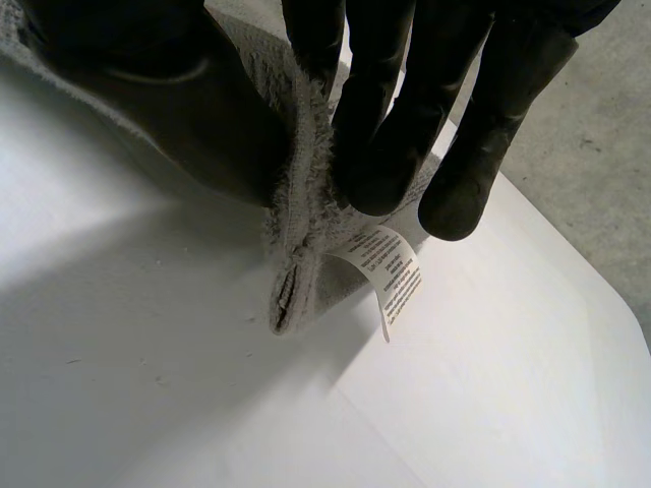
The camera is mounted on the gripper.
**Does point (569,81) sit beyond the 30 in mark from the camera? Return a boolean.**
false

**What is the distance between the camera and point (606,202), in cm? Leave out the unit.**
56.1

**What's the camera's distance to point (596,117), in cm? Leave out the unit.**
53.2

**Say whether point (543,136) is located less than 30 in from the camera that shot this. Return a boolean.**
true

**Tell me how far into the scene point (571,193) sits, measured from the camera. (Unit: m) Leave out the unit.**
0.578

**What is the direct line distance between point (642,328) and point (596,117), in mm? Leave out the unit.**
324

